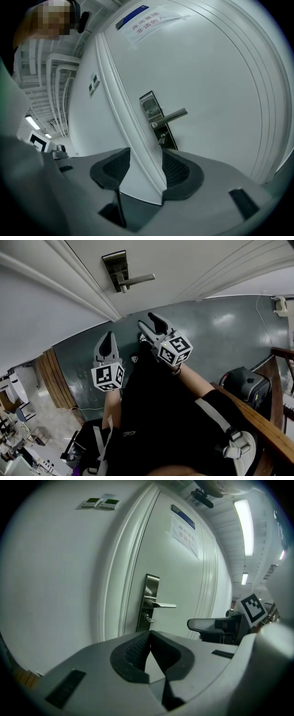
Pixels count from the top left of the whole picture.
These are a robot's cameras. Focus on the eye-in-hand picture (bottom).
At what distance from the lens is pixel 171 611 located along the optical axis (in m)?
0.398

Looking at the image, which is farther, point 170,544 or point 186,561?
point 186,561

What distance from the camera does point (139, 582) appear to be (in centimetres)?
29.5

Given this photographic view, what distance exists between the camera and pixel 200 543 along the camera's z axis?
46.2 centimetres

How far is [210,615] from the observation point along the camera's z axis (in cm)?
68.8

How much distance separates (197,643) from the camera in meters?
0.058

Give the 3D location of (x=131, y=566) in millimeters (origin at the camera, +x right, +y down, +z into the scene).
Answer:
(-67, -128, 267)

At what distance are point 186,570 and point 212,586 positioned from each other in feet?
1.828

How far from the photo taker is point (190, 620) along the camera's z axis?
0.498ft

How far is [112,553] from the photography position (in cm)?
20.6

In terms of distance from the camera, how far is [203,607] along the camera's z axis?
591 millimetres

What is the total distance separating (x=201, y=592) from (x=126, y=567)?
633 millimetres

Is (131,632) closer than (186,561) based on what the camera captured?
Yes

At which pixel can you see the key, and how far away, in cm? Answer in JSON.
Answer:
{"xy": [147, 617], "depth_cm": 32.3}

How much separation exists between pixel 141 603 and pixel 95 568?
9.25 inches

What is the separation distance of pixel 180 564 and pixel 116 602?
412mm

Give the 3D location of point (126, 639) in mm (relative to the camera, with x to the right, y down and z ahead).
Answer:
(-27, 51, 76)
